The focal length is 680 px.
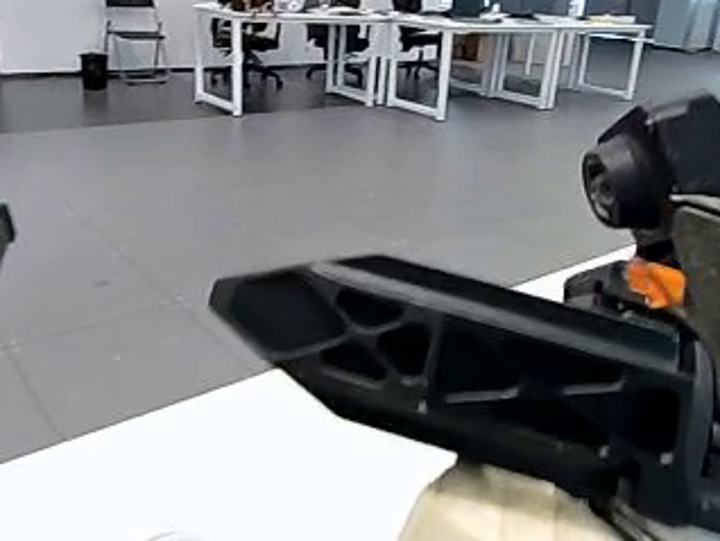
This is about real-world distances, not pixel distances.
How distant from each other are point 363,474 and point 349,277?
1.175 feet

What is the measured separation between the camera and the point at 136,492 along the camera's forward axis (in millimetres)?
438

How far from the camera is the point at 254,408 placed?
0.529 meters

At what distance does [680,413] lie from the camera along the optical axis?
0.403 ft

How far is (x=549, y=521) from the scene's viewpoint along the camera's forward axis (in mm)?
130

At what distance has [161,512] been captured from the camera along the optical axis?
42.5 centimetres

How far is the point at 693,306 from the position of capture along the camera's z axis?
8.9 cm

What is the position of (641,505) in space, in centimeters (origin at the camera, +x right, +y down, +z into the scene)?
(5.2, 4.3, 12.8)

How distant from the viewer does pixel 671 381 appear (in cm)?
12.2

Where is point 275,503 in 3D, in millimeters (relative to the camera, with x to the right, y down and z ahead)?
(-51, 141, 437)

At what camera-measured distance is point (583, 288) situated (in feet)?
0.504

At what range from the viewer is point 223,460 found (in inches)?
18.53

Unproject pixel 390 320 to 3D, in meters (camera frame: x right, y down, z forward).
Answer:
(0.006, 0.009, 0.131)

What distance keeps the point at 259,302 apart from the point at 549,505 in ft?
0.223
